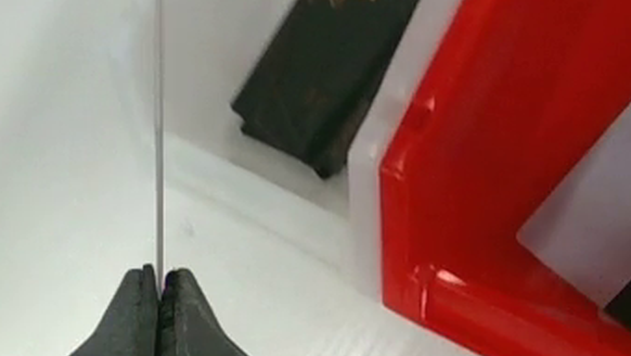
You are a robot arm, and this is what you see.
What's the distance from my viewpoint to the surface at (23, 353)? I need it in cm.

38.6

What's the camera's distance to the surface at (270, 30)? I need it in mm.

359

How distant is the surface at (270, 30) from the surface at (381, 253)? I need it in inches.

5.5

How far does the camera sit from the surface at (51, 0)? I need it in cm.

42.7

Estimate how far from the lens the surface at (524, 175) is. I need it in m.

0.274

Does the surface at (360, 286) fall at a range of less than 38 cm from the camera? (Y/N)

Y.

